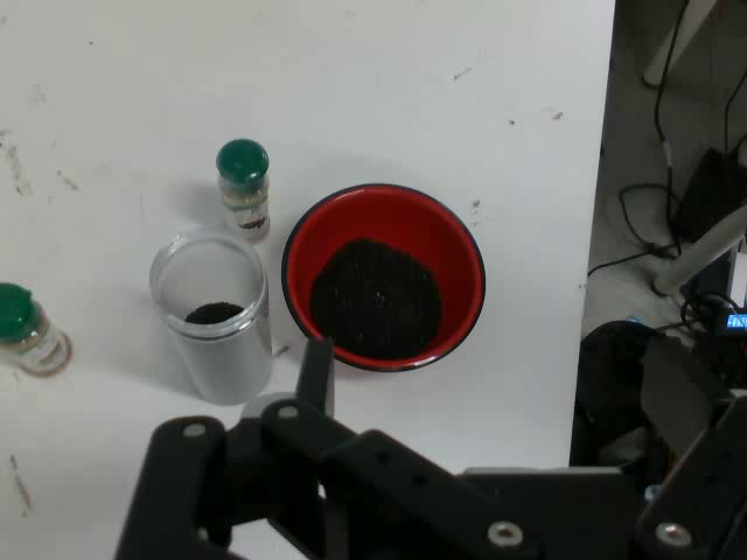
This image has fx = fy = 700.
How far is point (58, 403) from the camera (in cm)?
52.7
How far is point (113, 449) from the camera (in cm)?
52.0
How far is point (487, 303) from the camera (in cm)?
60.0
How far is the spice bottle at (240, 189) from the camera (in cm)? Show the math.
Actual size ≈ 3.5 cm
Edge pixels: (220, 190), (268, 189)
Size in pixels = √((268 − 220)² + (190 − 189)²) = 48 px
Distance = focal length × actual size / size in pixels = 700 × 3.5 / 48 = 51.0 cm
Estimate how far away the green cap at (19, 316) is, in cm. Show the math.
Actual size ≈ 3.5 cm
Edge pixels: (19, 286), (19, 340)
Size in pixels = 340 − 286 = 54 px
Distance = focal length × actual size / size in pixels = 700 × 3.5 / 54 = 45.4 cm
